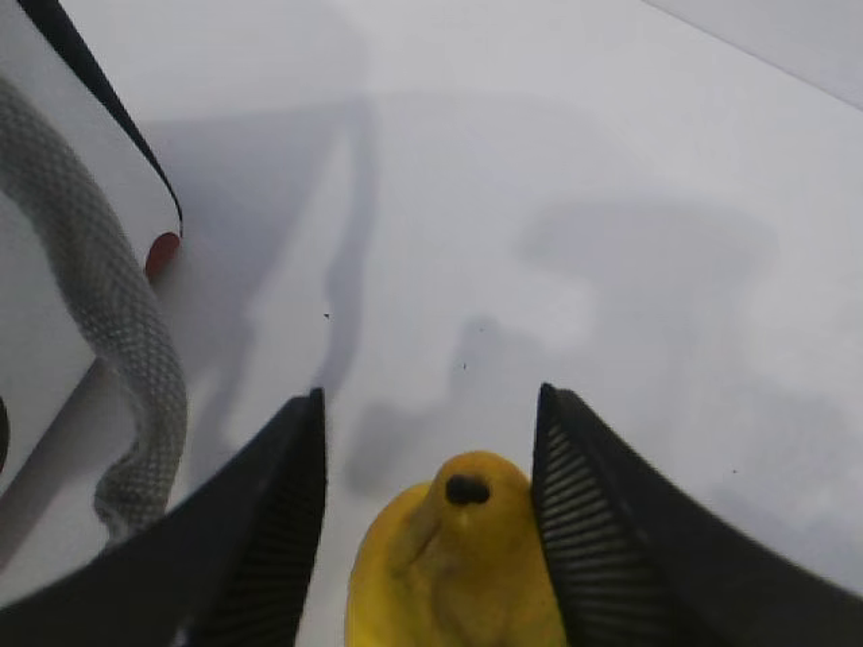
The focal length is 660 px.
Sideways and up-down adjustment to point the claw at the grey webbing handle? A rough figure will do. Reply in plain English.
Move 0.06 m to the left and 0.02 m up to align with the grey webbing handle.
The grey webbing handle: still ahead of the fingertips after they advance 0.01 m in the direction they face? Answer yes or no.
yes
